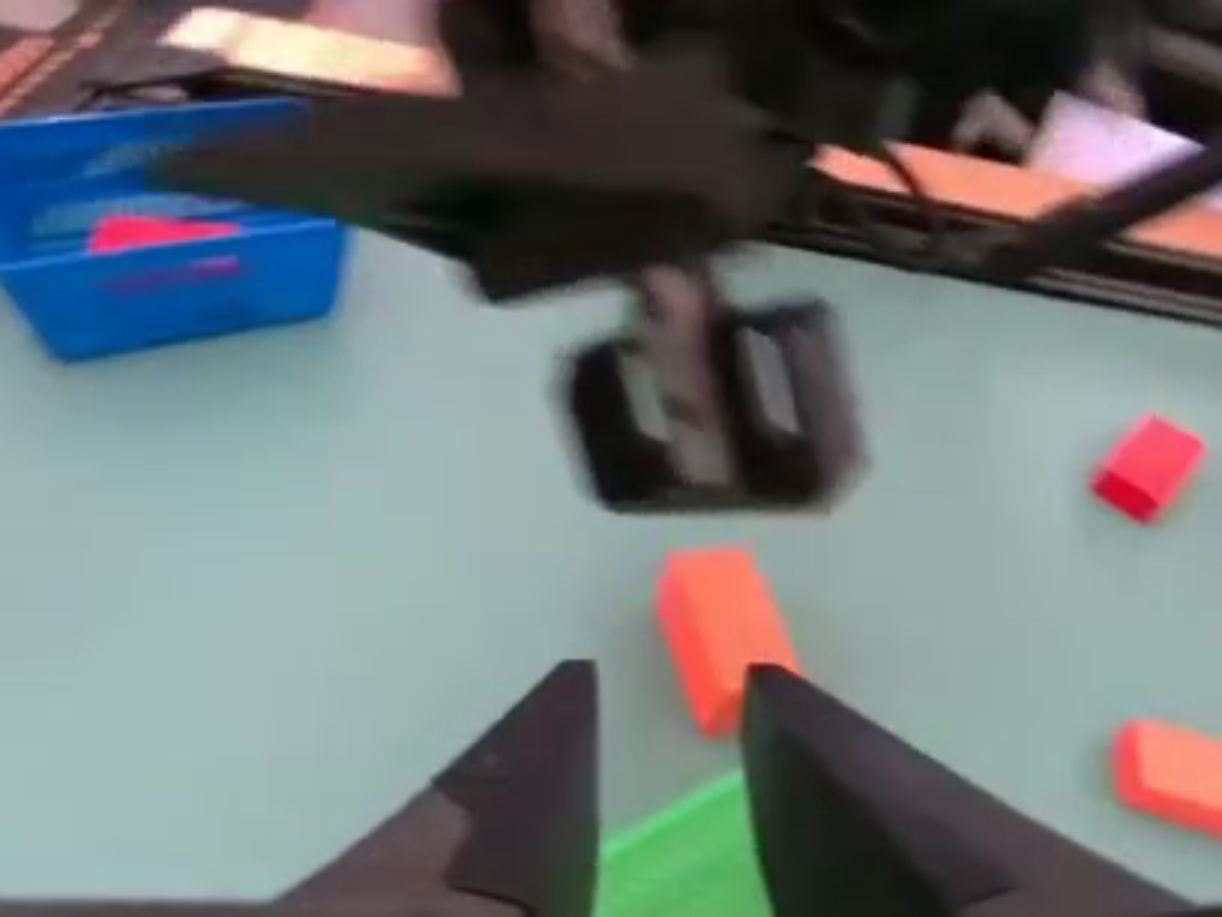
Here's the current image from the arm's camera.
Is the width of the red block at (x=1145, y=474) above 1.4 centimeters? Reply YES or NO.
Answer:
YES.
From the camera, how far is the red block at (x=1145, y=474)?
Answer:
About 43.9 centimeters.
